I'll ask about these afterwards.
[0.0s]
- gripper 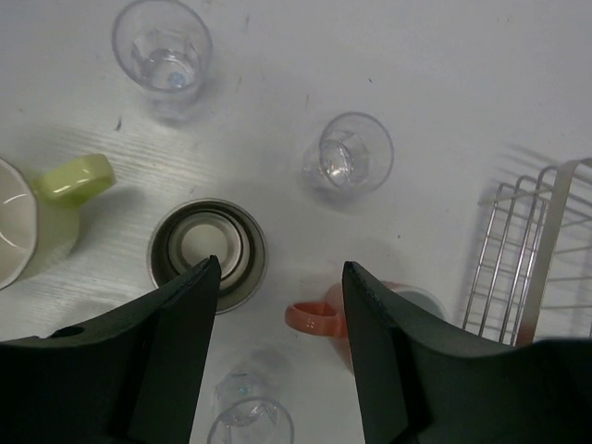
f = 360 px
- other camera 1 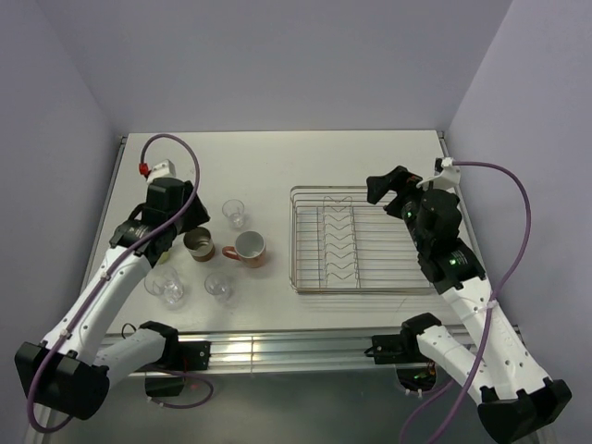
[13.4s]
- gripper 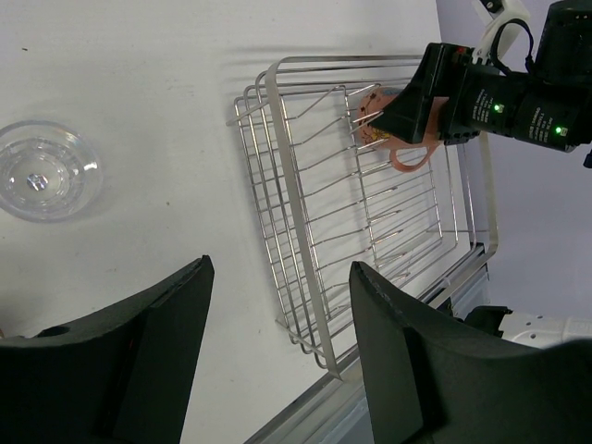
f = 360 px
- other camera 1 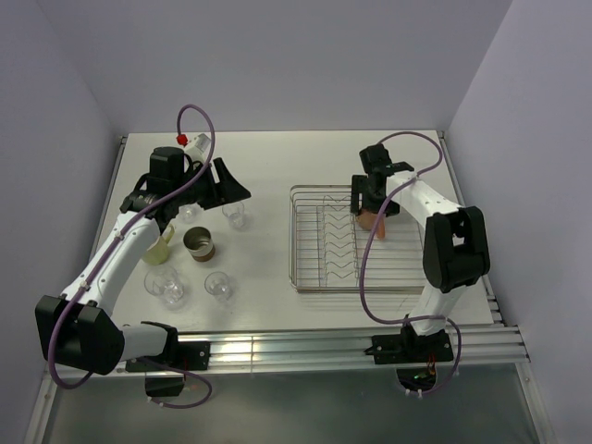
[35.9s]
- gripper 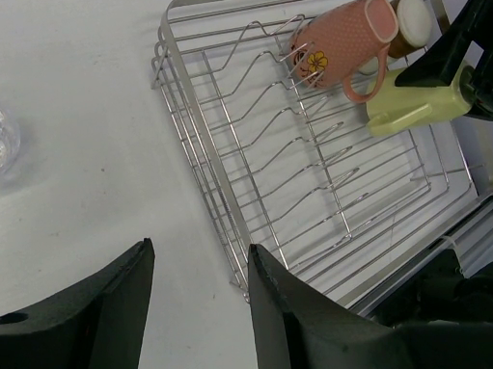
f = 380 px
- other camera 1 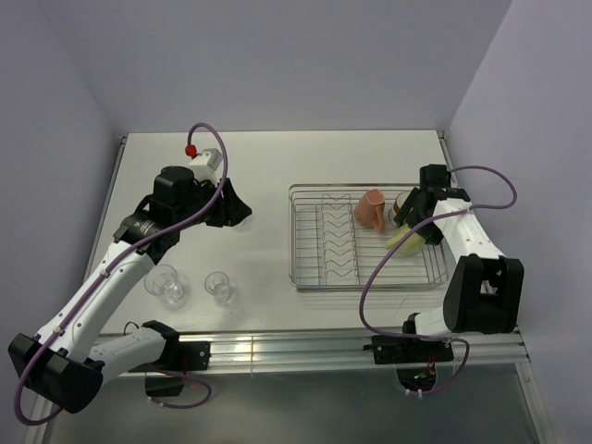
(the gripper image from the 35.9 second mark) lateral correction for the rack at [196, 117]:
Left
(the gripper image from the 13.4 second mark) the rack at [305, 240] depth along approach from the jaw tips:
0.115 metres
